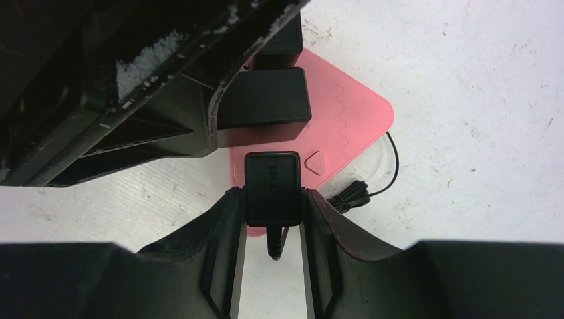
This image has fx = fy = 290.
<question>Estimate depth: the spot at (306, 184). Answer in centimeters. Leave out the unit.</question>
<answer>18.8</answer>
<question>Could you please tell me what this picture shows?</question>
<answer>A black gripper is holding a small black block-shaped object near a pink, flat item on a pale speckled surface.</answer>
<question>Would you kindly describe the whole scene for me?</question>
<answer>The view looks down on a pale, speckled surface where a pink, flat item with rounded corners lies with dark blocks on or above it and a black cord beside it. Two black gripper fingers reach in from the bottom and hold a small black block. A large, scuffed black structure fills the upper left.</answer>
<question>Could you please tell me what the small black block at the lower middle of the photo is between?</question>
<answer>The two gripper fingers</answer>
